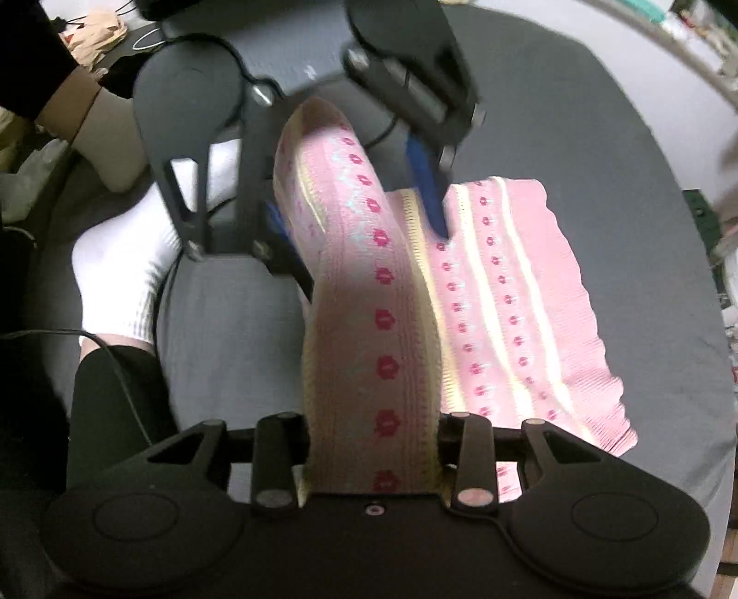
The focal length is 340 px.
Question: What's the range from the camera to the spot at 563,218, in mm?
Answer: 257 millimetres

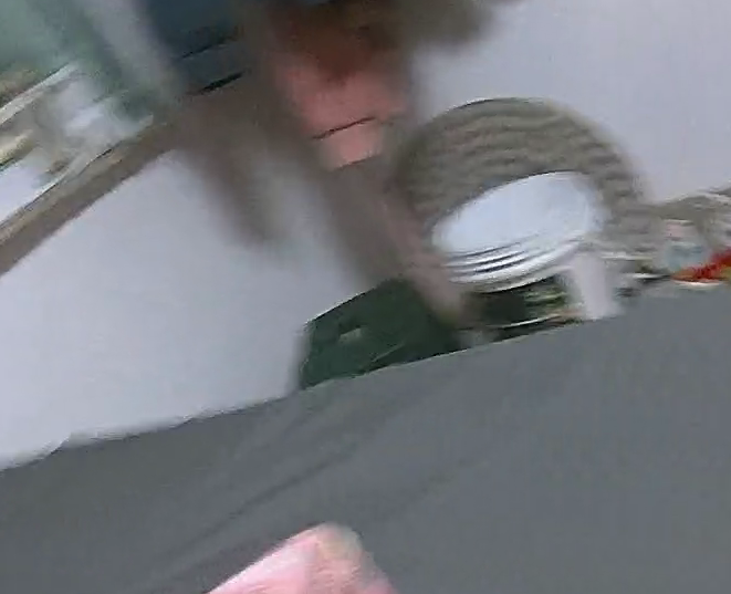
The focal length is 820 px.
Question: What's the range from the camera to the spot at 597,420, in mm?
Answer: 309 millimetres

